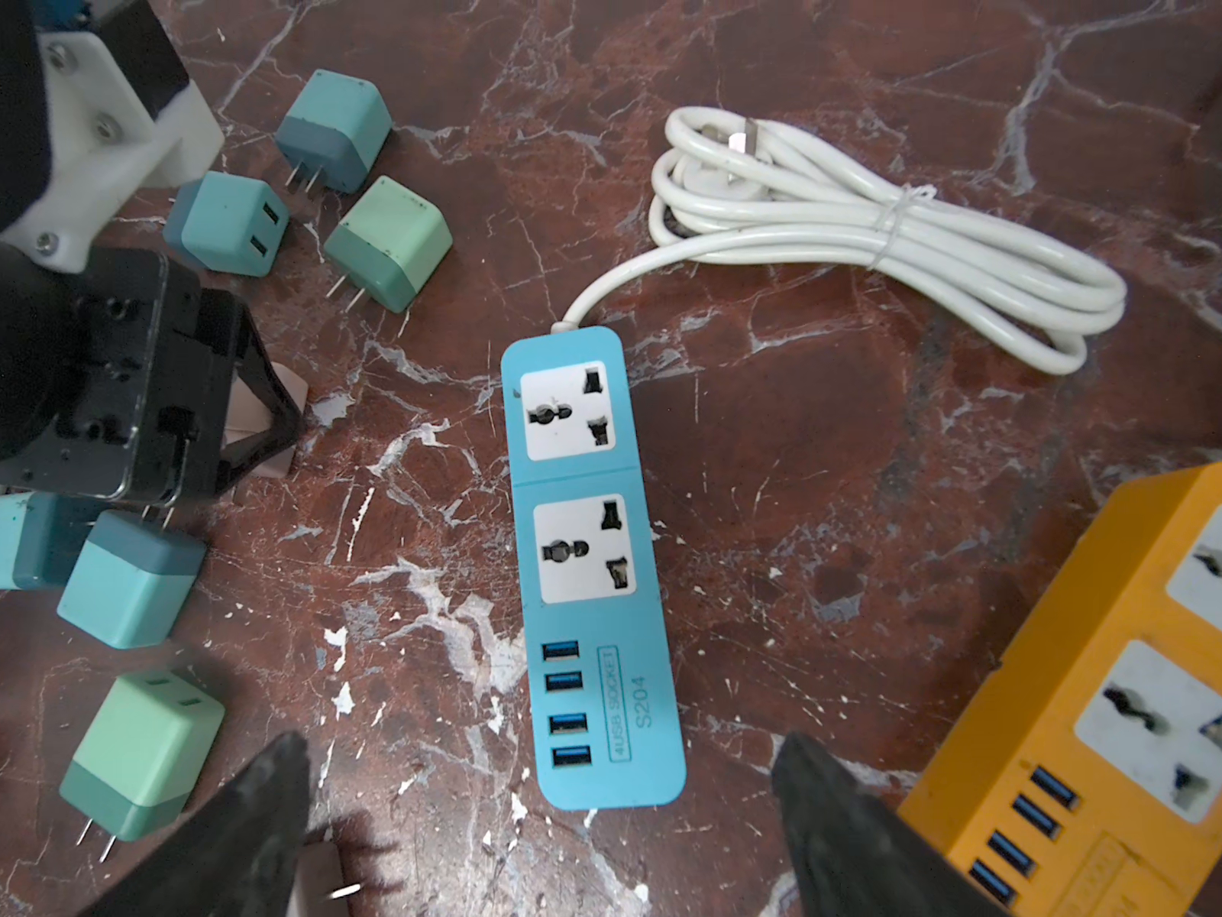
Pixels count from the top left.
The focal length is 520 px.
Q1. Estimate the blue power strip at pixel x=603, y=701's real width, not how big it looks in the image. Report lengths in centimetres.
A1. 4.9 cm

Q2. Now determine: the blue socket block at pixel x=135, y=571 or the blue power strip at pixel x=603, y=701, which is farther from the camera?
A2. the blue socket block

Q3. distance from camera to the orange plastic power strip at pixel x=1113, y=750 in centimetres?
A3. 15.0 cm

